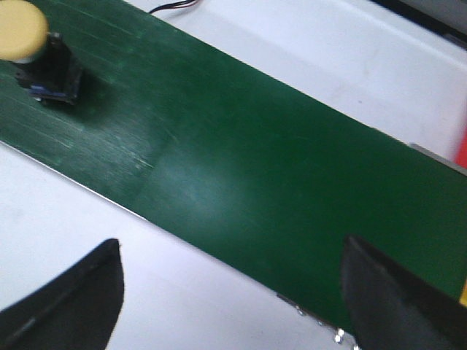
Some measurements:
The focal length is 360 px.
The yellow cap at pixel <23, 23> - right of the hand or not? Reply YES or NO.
NO
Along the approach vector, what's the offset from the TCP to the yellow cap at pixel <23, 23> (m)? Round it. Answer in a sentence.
Counting only the direction the gripper points, the yellow cap at pixel <23, 23> is ahead of the jaw tips by 0.12m.
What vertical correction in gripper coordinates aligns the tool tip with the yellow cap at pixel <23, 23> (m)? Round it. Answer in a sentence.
The up/down move of the end effector in its own frame that lines it up with the yellow cap at pixel <23, 23> is 0.07m up.
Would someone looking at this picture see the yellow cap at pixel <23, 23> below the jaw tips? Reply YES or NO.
NO.
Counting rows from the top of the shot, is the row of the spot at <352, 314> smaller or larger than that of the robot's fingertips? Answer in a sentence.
The row number is larger for the spot at <352, 314>.
